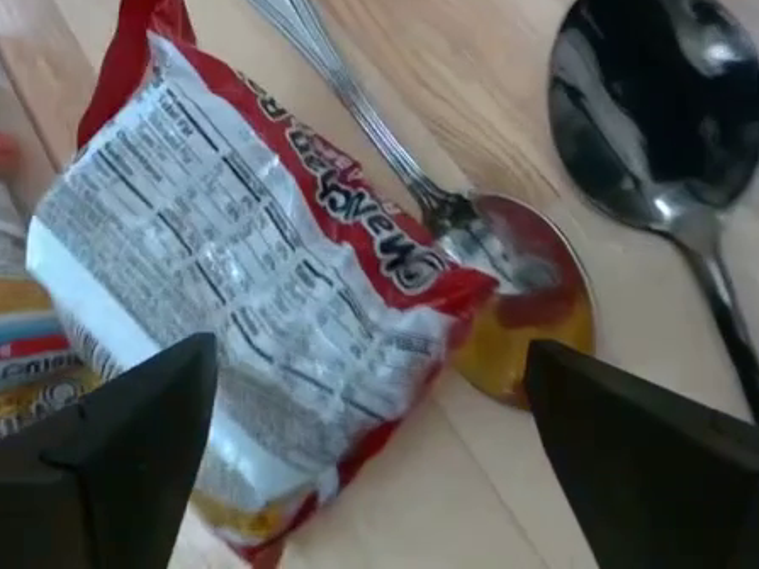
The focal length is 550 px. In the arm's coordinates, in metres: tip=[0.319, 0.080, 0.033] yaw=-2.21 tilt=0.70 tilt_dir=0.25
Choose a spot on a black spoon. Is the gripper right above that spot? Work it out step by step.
Black spoon: pixel (654, 75)
Spot straight below the gripper: (403, 355)
Offset right in the image ≈ 0.048 m
Offset up in the image ≈ 0.057 m
Image right, in the arm's axes = (cos(yaw), sin(yaw)) = (cos(-2.21), sin(-2.21)) = (-0.597, -0.803)
Image up, in the arm's axes = (-sin(yaw), cos(yaw)) = (0.803, -0.597)
Move = offset right · image right + offset up · image up = 0.048 · (-0.597, -0.803) + 0.057 · (0.803, -0.597) = (0.017, -0.073) m
Target = tip + move = (0.319, 0.080) + (0.017, -0.073) = (0.336, 0.007) m
Distance to move = √(0.017² + (-0.073)²) = 0.075 m
Lined up (within 0.02 m)? 0.075 ≥ 0.02, so no
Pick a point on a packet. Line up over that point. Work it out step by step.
Packet: pixel (364, 450)
Spot straight below the gripper: (403, 355)
Offset right in the image ≈ -0.014 m
Offset up in the image ≈ -0.024 m
Image right, in the arm's axes = (cos(yaw), sin(yaw)) = (cos(-2.21), sin(-2.21)) = (-0.597, -0.803)
Image up, in the arm's axes = (-sin(yaw), cos(yaw)) = (0.803, -0.597)
Move = offset right · image right + offset up · image up = -0.014 · (-0.597, -0.803) + (-0.024) · (0.803, -0.597) = (-0.011, 0.026) m
Target = tip + move = (0.319, 0.080) + (-0.011, 0.026) = (0.308, 0.106) m
Distance to move = √((-0.011)² + 0.026²) = 0.028 m
Lined up already (within 0.02 m)? 0.028 ≥ 0.02, so no
